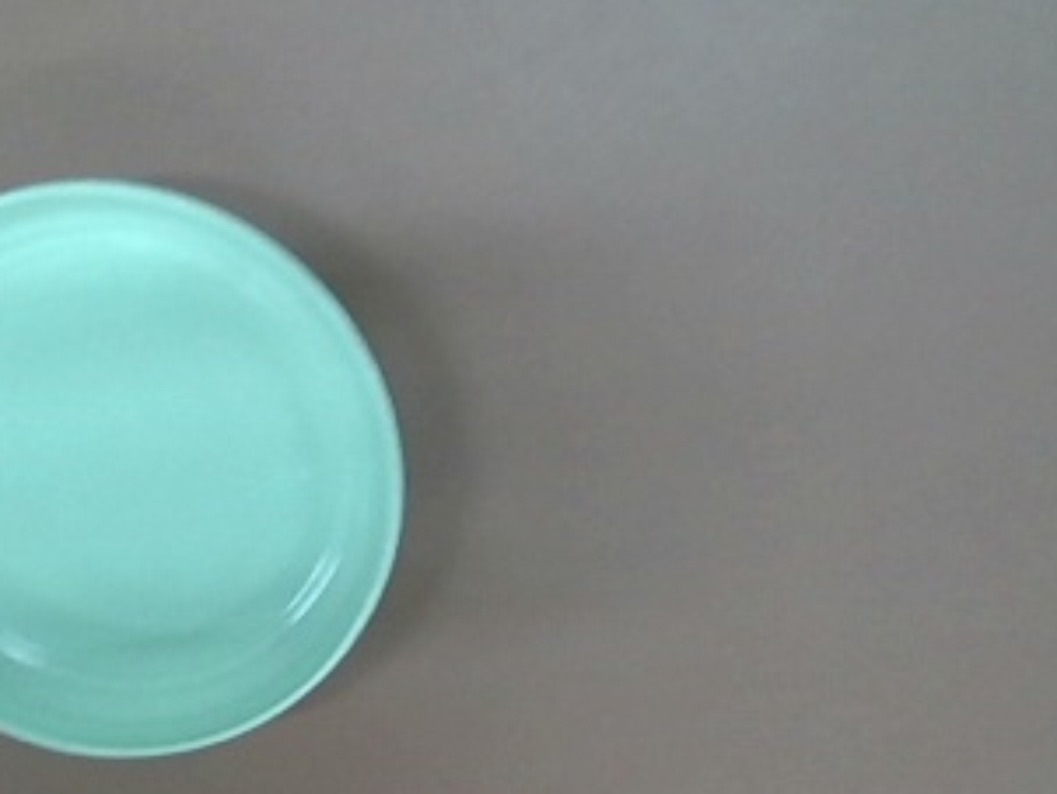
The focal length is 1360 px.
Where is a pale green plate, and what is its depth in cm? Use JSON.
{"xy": [110, 442], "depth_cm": 47.3}
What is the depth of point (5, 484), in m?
0.478
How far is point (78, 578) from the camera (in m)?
0.488
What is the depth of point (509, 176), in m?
0.446
